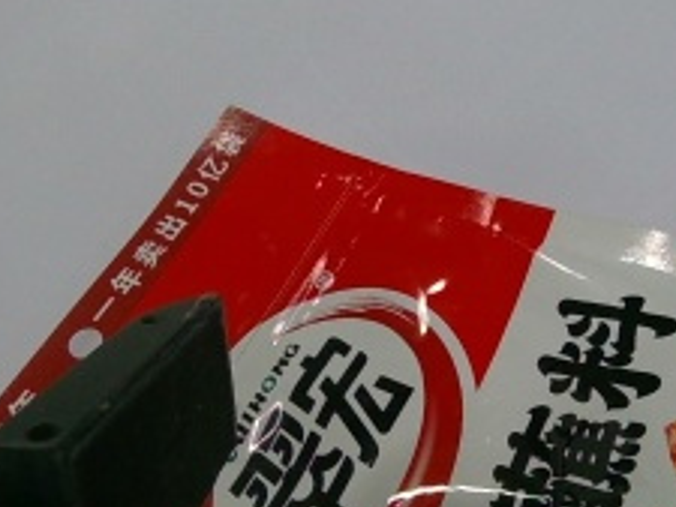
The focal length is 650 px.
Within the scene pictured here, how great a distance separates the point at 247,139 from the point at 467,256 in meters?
0.075

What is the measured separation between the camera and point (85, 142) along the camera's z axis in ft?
0.800

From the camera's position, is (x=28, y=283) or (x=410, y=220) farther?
(x=28, y=283)

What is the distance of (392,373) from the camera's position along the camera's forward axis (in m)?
0.148

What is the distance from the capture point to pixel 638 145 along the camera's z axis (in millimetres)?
172

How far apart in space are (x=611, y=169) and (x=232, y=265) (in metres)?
0.105

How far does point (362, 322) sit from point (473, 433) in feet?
0.130

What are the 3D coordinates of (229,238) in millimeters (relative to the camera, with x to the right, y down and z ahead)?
(-28, -4, 182)

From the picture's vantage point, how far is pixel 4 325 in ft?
0.666

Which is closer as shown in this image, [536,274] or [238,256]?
[536,274]

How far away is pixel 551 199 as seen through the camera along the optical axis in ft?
0.558

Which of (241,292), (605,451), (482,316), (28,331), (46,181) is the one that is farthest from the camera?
(46,181)

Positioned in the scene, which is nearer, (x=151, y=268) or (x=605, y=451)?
(x=605, y=451)

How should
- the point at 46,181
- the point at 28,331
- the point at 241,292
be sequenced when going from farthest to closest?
1. the point at 46,181
2. the point at 28,331
3. the point at 241,292

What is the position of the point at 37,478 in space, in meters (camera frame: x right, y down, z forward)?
(-0.027, 0.021, 0.063)

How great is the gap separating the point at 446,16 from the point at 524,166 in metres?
0.078

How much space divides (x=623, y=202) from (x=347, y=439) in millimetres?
93

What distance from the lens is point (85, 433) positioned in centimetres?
6.6

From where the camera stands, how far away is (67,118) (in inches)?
10.06

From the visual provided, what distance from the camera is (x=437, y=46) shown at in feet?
0.726

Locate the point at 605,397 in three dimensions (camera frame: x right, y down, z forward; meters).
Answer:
(0.054, 0.029, 0.125)

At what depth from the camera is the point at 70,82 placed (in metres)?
0.269

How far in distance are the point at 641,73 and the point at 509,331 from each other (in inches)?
3.90
